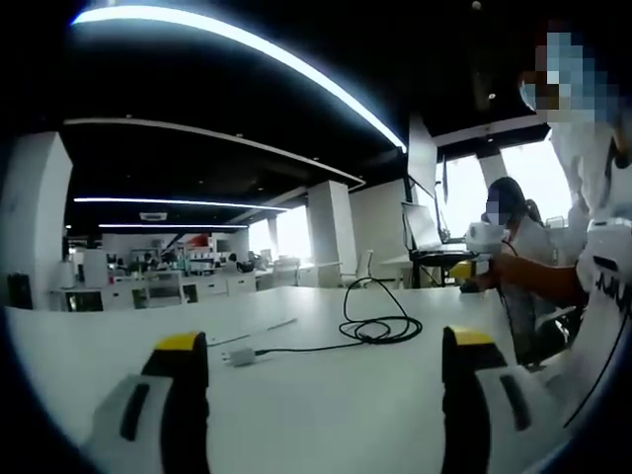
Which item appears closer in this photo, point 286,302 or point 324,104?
point 286,302

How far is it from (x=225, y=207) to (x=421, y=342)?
6.20 metres

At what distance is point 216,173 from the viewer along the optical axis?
374.4cm

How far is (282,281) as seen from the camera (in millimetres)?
2787

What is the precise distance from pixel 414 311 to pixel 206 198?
5501mm

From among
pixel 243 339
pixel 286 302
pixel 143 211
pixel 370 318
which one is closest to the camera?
pixel 243 339

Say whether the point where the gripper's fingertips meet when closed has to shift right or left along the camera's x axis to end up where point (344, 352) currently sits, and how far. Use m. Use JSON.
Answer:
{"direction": "right", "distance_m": 0.050}

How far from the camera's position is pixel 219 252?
513.5 cm

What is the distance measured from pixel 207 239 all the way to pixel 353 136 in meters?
5.14

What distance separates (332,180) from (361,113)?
294.6cm

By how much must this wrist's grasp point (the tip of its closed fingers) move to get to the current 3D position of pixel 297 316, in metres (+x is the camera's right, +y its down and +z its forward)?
(-0.069, 0.209, 0.507)

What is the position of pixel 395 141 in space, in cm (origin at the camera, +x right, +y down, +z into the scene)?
(120.6, -150.0, 292.9)

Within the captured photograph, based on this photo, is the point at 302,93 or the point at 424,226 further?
the point at 302,93

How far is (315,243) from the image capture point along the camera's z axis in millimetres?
5050

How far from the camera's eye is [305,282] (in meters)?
3.24

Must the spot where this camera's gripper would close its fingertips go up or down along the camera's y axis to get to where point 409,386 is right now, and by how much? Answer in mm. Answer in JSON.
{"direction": "down", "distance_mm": 154}

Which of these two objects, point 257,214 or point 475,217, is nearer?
point 475,217

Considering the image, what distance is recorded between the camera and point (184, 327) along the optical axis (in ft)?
1.64

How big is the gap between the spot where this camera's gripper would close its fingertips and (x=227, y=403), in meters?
0.23

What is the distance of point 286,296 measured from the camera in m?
0.97

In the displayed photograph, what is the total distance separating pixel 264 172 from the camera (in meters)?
4.21

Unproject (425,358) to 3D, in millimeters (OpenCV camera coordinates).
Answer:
(173, 203, 266)

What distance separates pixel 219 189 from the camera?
446.9 centimetres

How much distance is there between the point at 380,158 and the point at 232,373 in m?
4.65

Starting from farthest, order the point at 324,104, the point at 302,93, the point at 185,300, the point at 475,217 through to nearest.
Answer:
the point at 475,217 > the point at 324,104 > the point at 302,93 > the point at 185,300

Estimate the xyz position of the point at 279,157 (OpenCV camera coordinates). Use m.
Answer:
(-0.764, -1.492, 3.734)

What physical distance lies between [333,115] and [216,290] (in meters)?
2.89
